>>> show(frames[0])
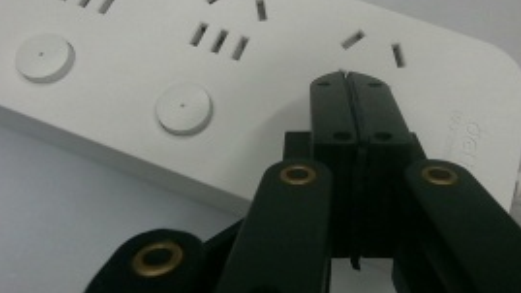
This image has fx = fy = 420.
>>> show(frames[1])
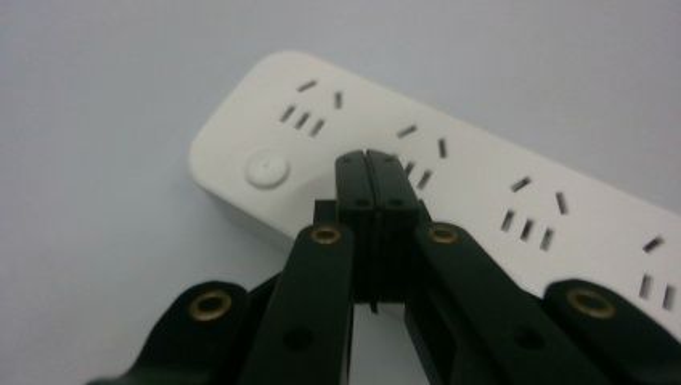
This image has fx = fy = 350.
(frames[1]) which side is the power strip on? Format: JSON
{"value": "right"}
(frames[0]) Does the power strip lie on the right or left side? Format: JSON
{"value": "left"}
